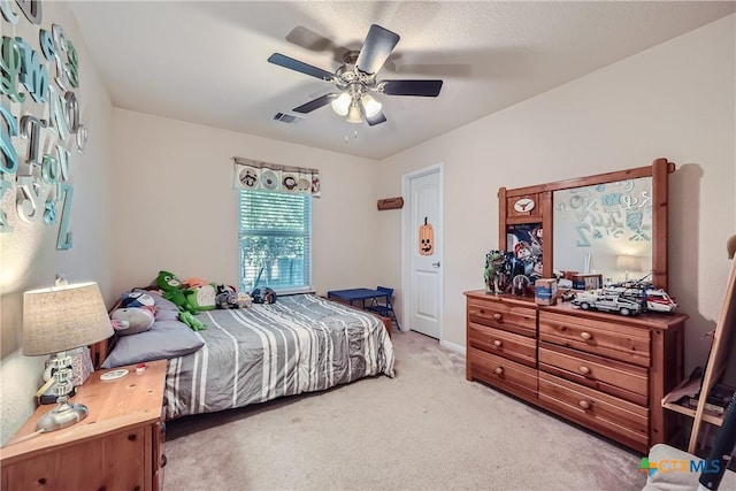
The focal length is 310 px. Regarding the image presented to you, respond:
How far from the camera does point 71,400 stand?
1.29m

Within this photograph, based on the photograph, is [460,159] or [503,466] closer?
[503,466]

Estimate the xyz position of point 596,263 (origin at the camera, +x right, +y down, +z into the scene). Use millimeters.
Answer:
(1723, 139, 2326)

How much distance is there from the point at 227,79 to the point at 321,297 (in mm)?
2712

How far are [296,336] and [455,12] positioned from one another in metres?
2.39

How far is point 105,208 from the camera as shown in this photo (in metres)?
2.63

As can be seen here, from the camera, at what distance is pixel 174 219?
133 inches

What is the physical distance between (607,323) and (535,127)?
1.76 meters

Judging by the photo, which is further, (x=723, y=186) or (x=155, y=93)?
(x=155, y=93)

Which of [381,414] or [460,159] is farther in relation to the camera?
[460,159]

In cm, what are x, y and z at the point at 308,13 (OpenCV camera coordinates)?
(-33, -130, 172)

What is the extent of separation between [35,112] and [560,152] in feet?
10.6

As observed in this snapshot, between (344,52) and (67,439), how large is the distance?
7.71 feet

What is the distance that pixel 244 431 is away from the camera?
6.66 ft

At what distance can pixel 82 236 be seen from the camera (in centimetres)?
191

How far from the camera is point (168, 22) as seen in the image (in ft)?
5.98

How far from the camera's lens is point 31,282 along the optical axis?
1189 millimetres

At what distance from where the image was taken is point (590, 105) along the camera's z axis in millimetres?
2377

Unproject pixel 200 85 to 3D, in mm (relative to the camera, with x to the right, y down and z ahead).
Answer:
(-1394, -1332, 2568)

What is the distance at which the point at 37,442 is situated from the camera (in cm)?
99

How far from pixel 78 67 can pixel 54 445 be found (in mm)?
2039

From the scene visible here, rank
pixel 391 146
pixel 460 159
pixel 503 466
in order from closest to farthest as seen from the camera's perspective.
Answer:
pixel 503 466 < pixel 460 159 < pixel 391 146

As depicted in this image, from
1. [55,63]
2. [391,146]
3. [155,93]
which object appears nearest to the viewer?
[55,63]
